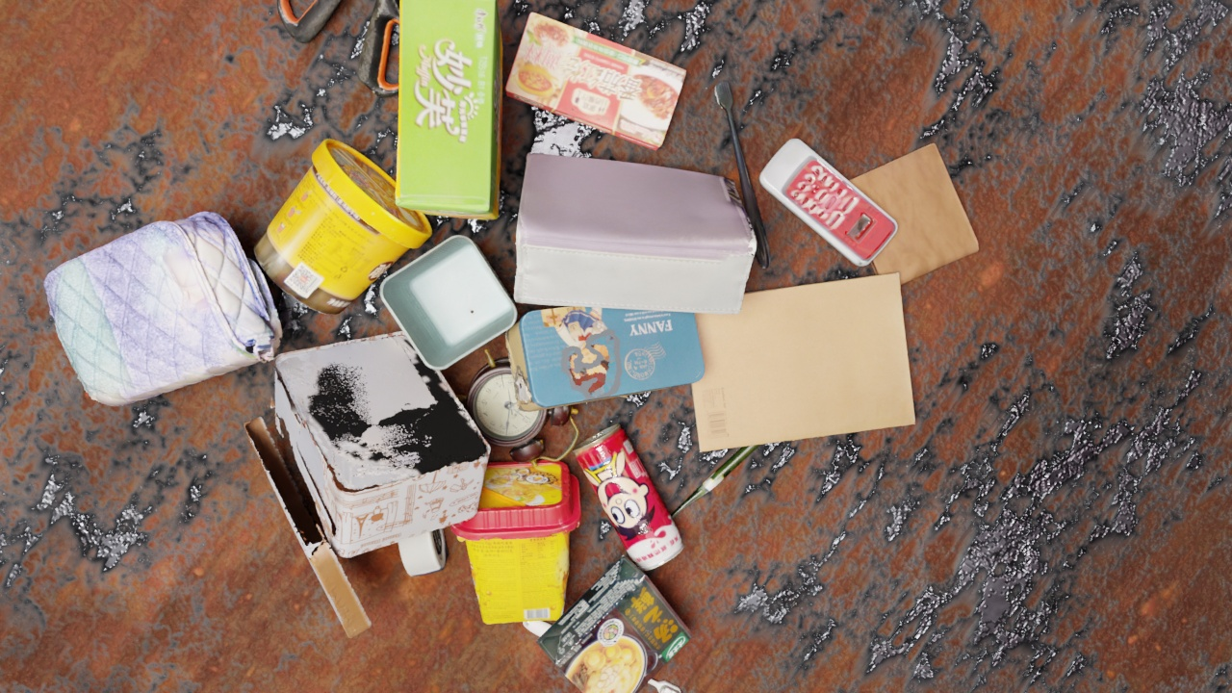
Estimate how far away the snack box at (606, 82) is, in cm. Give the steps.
Edge pixels: (516, 52), (673, 111)
Real size ~ 15.5 cm
Apparent size = sqrt((673 - 516)**2 + (111 - 52)**2) = 168 px
Focal length ~ 880 px
Distance from the camera = focal length * real size / apparent size = 880 * 15.5 / 168 = 81.2 cm
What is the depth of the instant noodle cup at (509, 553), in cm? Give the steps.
Edge pixels: (514, 462), (514, 622)
Real size ~ 15.0 cm
Apparent size = 622 - 462 = 160 px
Distance from the camera = focal length * real size / apparent size = 880 * 15.0 / 160 = 82.5 cm
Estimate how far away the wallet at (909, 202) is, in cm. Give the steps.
Edge pixels: (886, 163), (933, 270)
Real size ~ 11.3 cm
Apparent size = sqrt((933 - 886)**2 + (270 - 163)**2) = 117 px
Distance from the camera = focal length * real size / apparent size = 880 * 11.3 / 117 = 85.0 cm
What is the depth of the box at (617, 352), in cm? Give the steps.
Edge pixels: (511, 367), (699, 334)
Real size ~ 17.3 cm
Apparent size = sqrt((699 - 511)**2 + (367 - 334)**2) = 191 px
Distance from the camera = focal length * real size / apparent size = 880 * 17.3 / 191 = 79.7 cm
